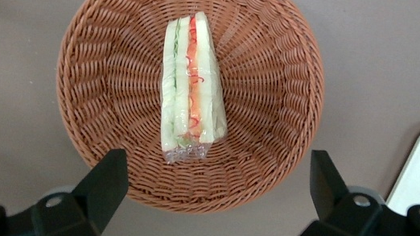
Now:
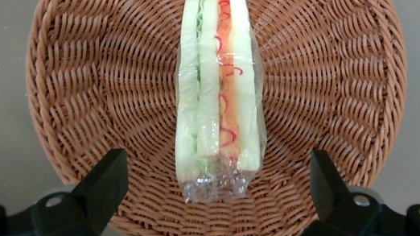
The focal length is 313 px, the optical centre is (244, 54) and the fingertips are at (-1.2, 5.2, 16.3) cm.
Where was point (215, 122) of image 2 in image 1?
[185, 113]
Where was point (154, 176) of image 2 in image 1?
[151, 158]
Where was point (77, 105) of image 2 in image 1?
[93, 108]
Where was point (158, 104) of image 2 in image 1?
[151, 104]
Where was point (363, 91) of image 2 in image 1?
[297, 88]
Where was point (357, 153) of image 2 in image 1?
[295, 132]
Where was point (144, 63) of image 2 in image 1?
[139, 74]
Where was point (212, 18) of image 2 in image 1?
[184, 43]
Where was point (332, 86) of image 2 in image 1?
[278, 85]
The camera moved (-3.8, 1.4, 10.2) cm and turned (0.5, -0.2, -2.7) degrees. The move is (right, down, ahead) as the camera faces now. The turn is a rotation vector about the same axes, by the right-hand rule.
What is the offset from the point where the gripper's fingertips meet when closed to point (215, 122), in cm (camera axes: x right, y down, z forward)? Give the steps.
Same point in image 1: (185, 113)
Lens distortion: small
With the camera's turn undone = (185, 113) rotated by (-0.5, 0.2, 2.7) degrees = (183, 113)
Disparity in x = 183 - 215 = -32 px
Pixels from centre = 183 - 244 = -61 px
Depth = (focal length · move right - pixels from centre · move ahead) / disparity = (313 · (-3.8) - (-61) · 10.2) / (-32) = (-1189.4 - (-622.2)) / (-32) = -567.2 / (-32) = 17.7 cm
Right of the camera = (x - centre x) · depth / focal length = (215 - 244) · 17.7 / 313 = -1.6 cm
Down from the camera = (y - centre y) · depth / focal length = (122 - 54) · 17.7 / 313 = 3.8 cm
From the fingertips = (right, down, depth) - fingertips = (-1.6, 3.8, 17.7) - (-1.2, 5.2, 16.3) = (-0.4, -1.4, 1.4) cm
Would the fingertips close on that exact spot? no
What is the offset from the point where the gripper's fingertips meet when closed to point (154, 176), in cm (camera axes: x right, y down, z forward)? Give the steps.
Same point in image 1: (151, 158)
Lens distortion: small
With the camera's turn undone = (151, 158) rotated by (-0.5, 0.2, 2.7) degrees = (147, 156)
Disparity in y = 156 - 176 = -20 px
Pixels from centre = 156 - 54 = 102 px
Depth = (focal length · move down - pixels from centre · move ahead) / disparity = (313 · 1.4 - 102 · 10.2) / (-20) = (438.2 - 1040.4) / (-20) = -602.2 / (-20) = 30.1 cm
Right of the camera = (x - centre x) · depth / focal length = (154 - 244) · 30.1 / 313 = -8.7 cm
Down from the camera = (y - centre y) · depth / focal length = (176 - 54) · 30.1 / 313 = 11.7 cm
From the fingertips = (right, down, depth) - fingertips = (-8.7, 11.7, 30.1) - (-1.2, 5.2, 16.3) = (-7.5, 6.5, 13.8) cm
Would the fingertips close on that exact spot? no
